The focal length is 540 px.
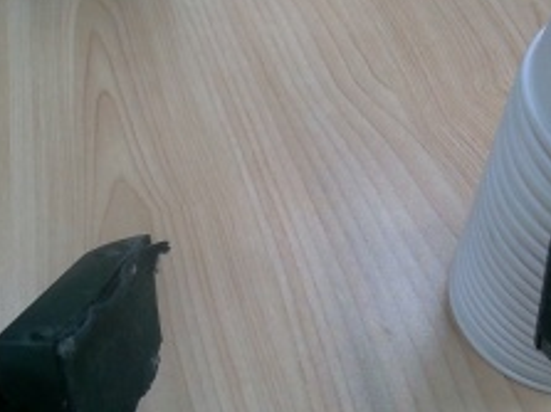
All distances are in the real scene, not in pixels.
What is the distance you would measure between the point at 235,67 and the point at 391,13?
88mm

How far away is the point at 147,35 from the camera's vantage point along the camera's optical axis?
29.5 centimetres

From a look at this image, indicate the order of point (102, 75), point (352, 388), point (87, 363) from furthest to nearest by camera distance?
point (102, 75), point (352, 388), point (87, 363)

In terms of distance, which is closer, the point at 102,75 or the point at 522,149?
the point at 522,149

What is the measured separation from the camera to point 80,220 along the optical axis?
0.744 feet

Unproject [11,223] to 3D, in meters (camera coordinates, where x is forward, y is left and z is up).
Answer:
(0.230, 0.110, -0.008)

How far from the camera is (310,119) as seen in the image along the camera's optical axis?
0.247m

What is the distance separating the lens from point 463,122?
0.237 metres

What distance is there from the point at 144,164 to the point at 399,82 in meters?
0.124

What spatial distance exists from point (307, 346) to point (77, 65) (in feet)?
0.637

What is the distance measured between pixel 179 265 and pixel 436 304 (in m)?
0.097

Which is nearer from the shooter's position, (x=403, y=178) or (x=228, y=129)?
(x=403, y=178)

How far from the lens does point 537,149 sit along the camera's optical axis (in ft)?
0.368

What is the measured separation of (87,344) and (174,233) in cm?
14.8

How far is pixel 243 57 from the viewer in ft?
0.909

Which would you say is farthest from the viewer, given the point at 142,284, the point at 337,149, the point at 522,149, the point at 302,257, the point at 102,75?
the point at 102,75

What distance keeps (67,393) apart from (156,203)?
0.540 feet

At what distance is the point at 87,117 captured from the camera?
263 millimetres

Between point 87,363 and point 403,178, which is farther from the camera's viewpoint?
point 403,178

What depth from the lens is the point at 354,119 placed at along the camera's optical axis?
245 mm

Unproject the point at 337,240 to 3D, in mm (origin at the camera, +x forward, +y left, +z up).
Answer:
(208, -24, -14)

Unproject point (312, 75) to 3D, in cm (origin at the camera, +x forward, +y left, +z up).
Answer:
(26.5, -1.8, 6.3)

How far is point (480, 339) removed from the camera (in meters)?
0.167
